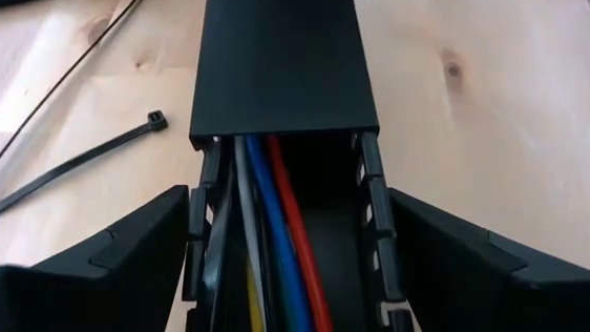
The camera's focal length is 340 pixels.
To point the jaws dead-on at the black rail located at (x=281, y=49), how much should they move horizontally and vertically in the gripper's frame?
a: left 0.1 inches, down 1.9 inches
b: left 0.1 inches, up 1.9 inches
Answer: b: left 0.1 inches, up 1.9 inches
i need the depth for the black rail located at (x=281, y=49)
a: 1.9 inches
b: 4.2 inches
c: 0.4 inches
d: 0.9 inches
Answer: b: 4.2 inches
